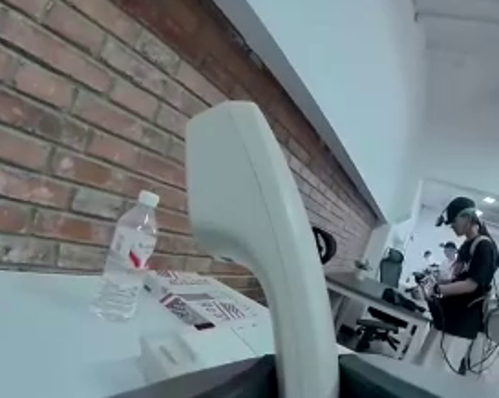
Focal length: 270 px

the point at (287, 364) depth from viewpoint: 3.0 inches.
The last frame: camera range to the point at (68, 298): 18.1 inches.
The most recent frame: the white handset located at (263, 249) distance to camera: 3.4 inches.
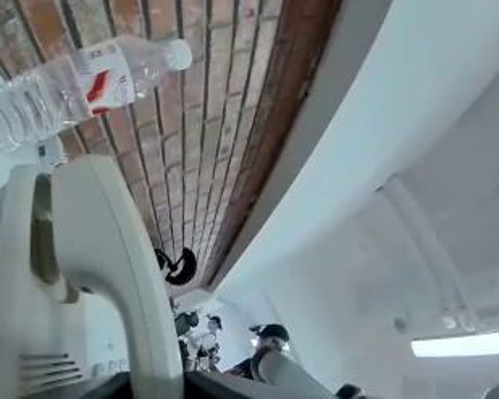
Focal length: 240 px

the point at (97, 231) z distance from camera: 3.0 inches.
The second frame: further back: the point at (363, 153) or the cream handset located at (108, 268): The point at (363, 153).
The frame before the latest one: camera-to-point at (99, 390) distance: 11.1 inches.
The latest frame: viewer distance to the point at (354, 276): 124.7 inches.
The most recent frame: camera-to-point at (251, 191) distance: 47.0 inches.
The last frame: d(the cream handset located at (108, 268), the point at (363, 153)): 46.6 inches.
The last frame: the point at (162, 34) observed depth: 15.5 inches.
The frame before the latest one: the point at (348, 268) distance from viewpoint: 97.6 inches.
